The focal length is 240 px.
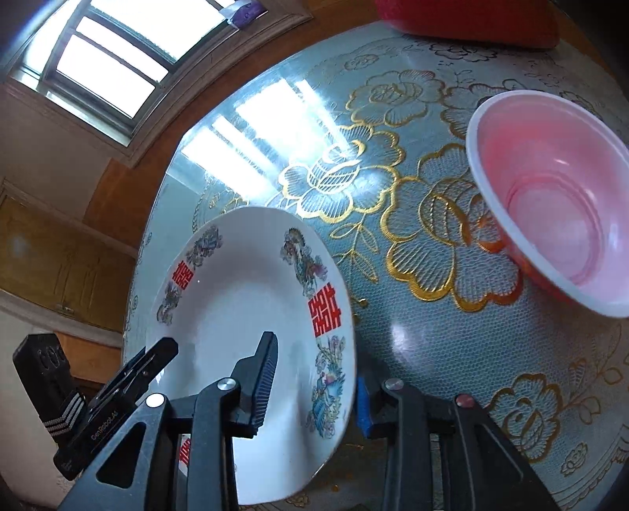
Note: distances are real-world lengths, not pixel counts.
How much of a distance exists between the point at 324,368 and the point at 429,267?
0.257 ft

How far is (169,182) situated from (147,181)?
4.294ft

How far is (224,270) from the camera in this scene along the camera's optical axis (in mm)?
180

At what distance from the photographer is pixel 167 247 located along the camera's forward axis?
31.1 centimetres

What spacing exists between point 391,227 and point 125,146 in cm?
171.6

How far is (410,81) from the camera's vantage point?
175 mm

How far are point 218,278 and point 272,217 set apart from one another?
7.4 cm

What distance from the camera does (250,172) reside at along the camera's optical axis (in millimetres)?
251

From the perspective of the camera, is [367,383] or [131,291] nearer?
[367,383]

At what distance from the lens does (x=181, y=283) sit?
0.635ft

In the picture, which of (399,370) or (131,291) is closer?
(399,370)

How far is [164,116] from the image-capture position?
0.94 metres

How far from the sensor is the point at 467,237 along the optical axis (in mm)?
115

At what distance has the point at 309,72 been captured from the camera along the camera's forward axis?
11.50 inches

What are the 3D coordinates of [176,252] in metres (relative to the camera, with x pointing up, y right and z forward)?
(0.028, -0.175, 0.285)

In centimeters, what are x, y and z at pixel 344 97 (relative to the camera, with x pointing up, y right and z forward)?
(19.9, 3.9, 21.7)

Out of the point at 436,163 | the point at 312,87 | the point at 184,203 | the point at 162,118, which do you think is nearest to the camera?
the point at 436,163
